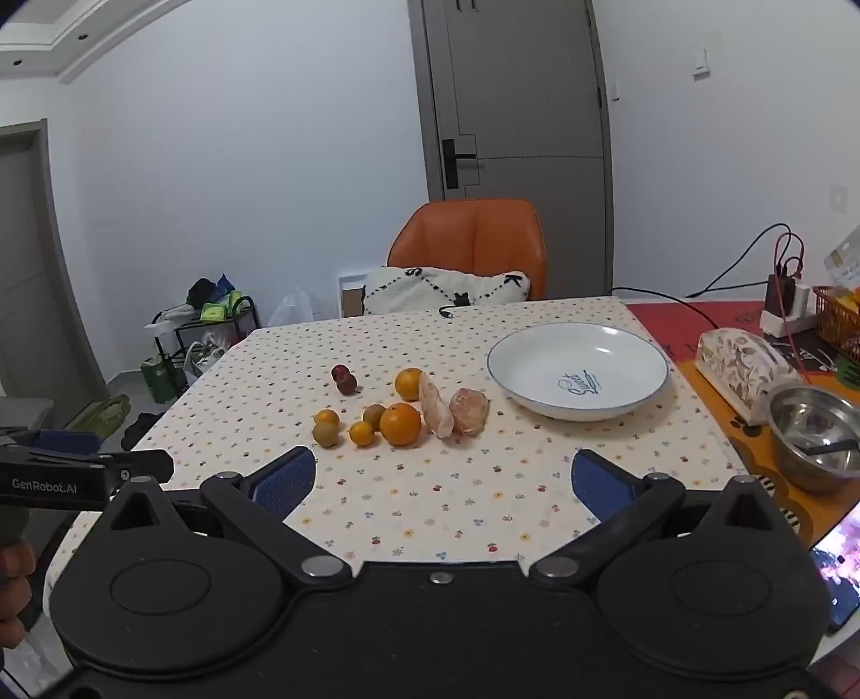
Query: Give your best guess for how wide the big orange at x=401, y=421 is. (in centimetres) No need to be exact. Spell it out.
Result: Four centimetres.
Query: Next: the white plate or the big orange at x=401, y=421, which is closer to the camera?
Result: The big orange.
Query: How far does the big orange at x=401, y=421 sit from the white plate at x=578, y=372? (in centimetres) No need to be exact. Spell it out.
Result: Twenty-three centimetres.
